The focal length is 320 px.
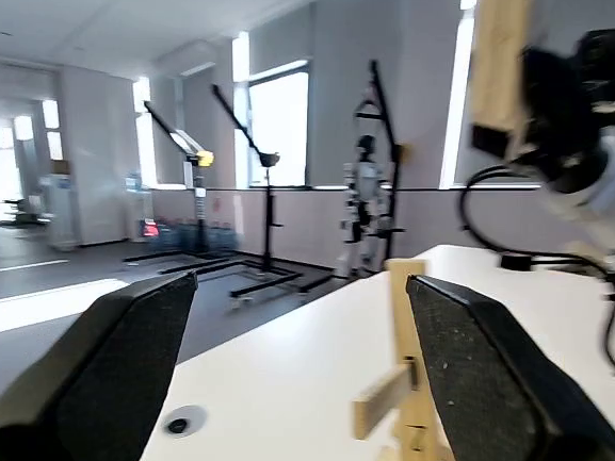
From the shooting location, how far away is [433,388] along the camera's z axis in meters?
0.08

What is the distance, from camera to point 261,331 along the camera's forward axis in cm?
64.7

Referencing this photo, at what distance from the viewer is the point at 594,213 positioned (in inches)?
10.35

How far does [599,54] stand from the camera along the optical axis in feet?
0.74

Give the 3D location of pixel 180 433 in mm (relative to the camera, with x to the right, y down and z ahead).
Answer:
(-158, 253, 386)

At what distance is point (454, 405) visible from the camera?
0.222 feet

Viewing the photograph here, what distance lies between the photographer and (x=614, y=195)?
25.3 centimetres

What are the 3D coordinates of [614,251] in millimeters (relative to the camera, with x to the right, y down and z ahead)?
(265, 19, 278)

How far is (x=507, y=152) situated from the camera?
230 mm

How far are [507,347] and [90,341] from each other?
0.240ft

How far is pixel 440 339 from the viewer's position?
0.246ft

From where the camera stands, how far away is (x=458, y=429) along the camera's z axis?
6.6 cm

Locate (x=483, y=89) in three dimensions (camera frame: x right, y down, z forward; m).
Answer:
(0.119, -0.094, 0.227)

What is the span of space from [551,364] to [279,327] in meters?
0.64
